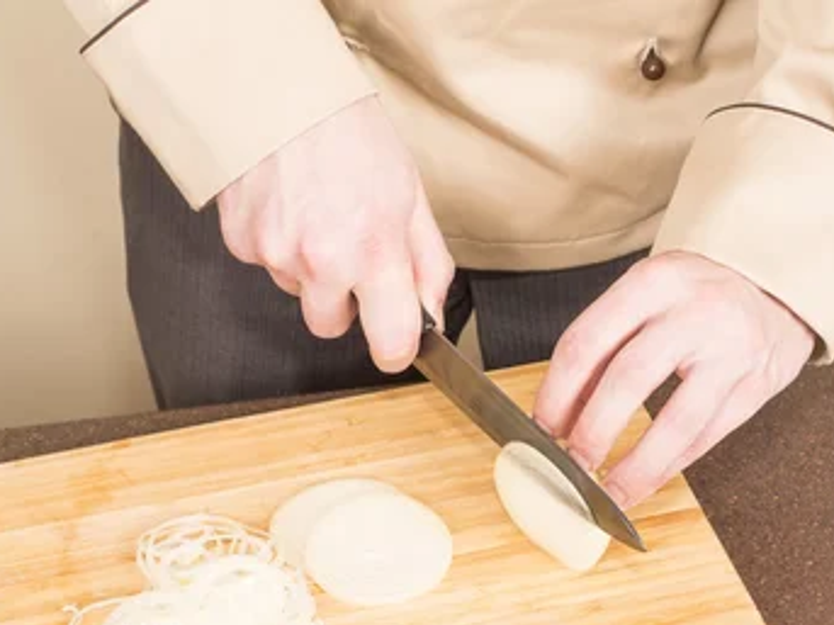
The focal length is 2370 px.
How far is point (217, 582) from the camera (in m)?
1.028
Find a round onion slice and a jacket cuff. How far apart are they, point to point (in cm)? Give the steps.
Round onion slice: pixel (378, 550), depth ≈ 104.3 cm
Jacket cuff: pixel (796, 212), depth ≈ 103.7 cm
Difference in the image plane ≈ 23.6 cm
Depth difference = 104.3 - 103.7 = 0.6 cm
Total distance = sqrt(difference in the image plane^2 + depth difference^2) = sqrt(23.6^2 + 0.6^2) = 23.6 cm
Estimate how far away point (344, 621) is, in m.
1.029
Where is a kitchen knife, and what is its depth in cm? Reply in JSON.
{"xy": [511, 424], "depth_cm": 104.6}
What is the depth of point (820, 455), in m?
1.136
